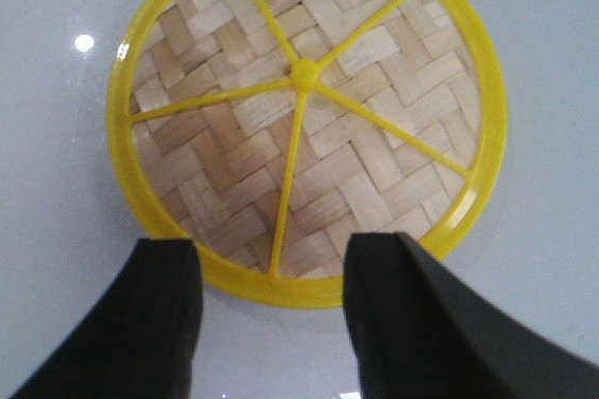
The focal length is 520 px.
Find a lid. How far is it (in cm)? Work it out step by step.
Pixel: (306, 109)
Opposite edges: (126, 194), (486, 27)
Size in pixels = √((486 − 126)² + (194 − 27)²) = 397 px
Actual size ≈ 22.1 cm
Distance from the camera = focal length × actual size ÷ size in pixels = 520 × 22.1 ÷ 397 = 28.9 cm
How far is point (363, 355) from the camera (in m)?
0.093
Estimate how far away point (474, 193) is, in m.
0.269
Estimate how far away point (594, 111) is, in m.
0.302
